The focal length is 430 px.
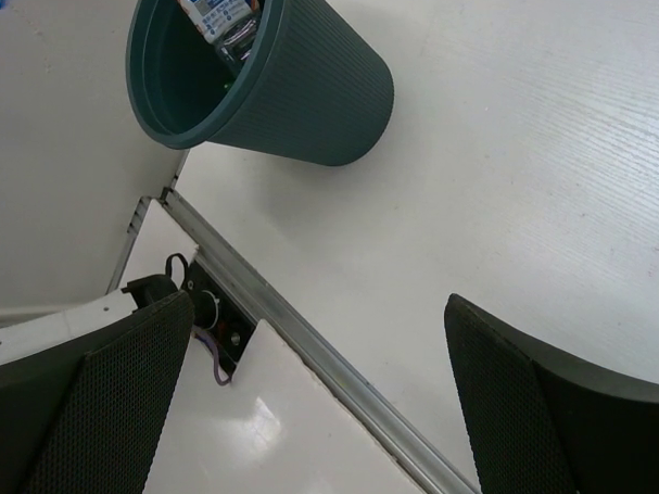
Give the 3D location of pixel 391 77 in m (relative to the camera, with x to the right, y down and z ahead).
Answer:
(0.079, -0.215, 0.539)

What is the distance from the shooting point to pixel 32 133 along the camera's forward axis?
2.242ft

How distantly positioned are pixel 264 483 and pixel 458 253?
44.7cm

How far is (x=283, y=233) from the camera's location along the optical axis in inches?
25.38

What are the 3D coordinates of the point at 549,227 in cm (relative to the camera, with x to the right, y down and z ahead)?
(22.0, -2.0, 42.0)

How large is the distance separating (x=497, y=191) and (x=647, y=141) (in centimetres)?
13.6

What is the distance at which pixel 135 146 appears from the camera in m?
0.813

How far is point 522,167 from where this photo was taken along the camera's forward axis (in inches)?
17.31

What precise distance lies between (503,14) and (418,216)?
240mm

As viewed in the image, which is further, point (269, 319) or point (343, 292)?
point (269, 319)

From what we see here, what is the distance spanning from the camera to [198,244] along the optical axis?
76.4cm

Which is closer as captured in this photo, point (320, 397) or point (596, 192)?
point (596, 192)

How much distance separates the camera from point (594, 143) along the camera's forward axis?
400mm

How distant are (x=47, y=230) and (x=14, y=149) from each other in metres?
0.165

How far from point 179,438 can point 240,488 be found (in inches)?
6.74

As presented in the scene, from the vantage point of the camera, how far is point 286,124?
426 mm

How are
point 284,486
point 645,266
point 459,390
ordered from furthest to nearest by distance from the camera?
point 284,486, point 645,266, point 459,390

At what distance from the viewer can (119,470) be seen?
0.102 m

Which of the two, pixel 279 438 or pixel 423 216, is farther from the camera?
pixel 279 438

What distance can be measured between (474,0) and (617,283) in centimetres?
34.6

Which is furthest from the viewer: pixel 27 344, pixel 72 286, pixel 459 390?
pixel 72 286

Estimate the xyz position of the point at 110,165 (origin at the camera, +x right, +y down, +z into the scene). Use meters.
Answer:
(-0.412, -0.153, 0.800)

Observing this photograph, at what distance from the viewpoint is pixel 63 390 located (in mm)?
81
